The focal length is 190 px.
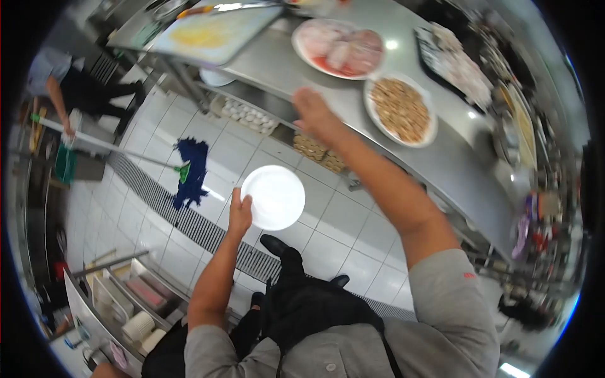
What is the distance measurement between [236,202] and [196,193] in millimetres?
897

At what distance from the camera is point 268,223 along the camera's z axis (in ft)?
1.76

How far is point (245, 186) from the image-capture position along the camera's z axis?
21.27 inches

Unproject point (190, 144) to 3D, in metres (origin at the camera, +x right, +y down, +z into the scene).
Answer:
(-0.820, -0.331, 1.231)

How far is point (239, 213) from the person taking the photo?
1.602ft

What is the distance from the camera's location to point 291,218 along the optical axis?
0.55 meters

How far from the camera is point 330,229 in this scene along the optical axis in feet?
4.24

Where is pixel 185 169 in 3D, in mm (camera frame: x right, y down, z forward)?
(-825, -144, 1190)

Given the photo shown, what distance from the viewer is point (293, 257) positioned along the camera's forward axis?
115.1 centimetres

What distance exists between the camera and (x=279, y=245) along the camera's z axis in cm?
120.6

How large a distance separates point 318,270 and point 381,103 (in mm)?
1146

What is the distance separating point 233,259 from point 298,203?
0.792 feet

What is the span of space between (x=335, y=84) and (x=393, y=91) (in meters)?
0.17

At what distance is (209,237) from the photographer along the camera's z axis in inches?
47.42

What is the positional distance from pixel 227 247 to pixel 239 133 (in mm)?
1049

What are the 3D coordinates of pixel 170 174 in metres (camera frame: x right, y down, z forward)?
(-0.972, -0.112, 1.193)

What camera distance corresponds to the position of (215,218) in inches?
48.04
